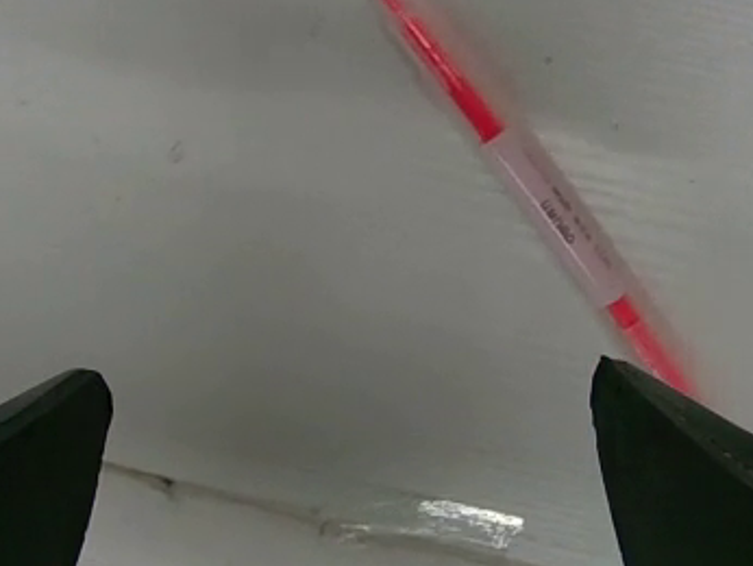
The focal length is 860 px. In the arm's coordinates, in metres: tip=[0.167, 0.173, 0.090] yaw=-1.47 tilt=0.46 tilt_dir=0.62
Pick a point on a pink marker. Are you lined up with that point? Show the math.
Pink marker: pixel (516, 155)
Spot straight below the gripper: (425, 220)
Offset right in the image ≈ 0.021 m
Offset up in the image ≈ 0.018 m
Image right, in the arm's axes = (cos(yaw), sin(yaw)) = (cos(-1.47), sin(-1.47)) = (0.101, -0.995)
Image up, in the arm's axes = (-sin(yaw), cos(yaw)) = (0.995, 0.101)
Move = offset right * image right + offset up * image up = 0.021 * (0.101, -0.995) + 0.018 * (0.995, 0.101) = (0.020, -0.019) m
Goal = tip + move = (0.167, 0.173) + (0.020, -0.019) = (0.187, 0.154) m
Distance to move = sqrt(0.020^2 + (-0.019)^2) = 0.028 m
Lined up (within 0.02 m)? 0.028 >= 0.02, so no
